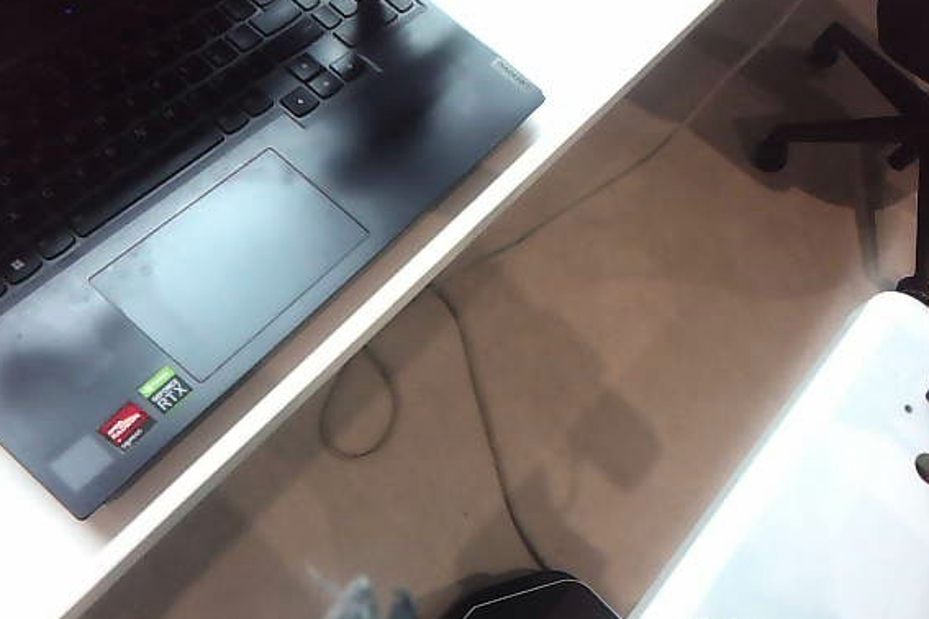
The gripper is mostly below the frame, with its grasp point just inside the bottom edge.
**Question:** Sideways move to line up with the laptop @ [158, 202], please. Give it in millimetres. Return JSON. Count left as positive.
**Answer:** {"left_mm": 145}

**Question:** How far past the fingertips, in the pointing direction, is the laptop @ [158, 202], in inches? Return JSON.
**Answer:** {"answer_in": 11.9}

